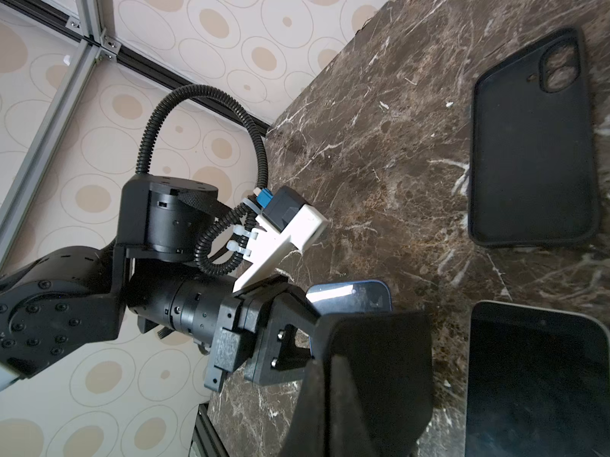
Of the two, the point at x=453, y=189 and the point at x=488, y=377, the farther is the point at x=453, y=189.
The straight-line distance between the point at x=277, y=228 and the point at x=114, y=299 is five inches.
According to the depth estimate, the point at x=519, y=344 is six inches from the camera.
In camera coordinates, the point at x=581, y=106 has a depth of six inches.
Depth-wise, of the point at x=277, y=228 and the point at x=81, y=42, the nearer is the point at x=277, y=228.
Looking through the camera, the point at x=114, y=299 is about eight inches away.
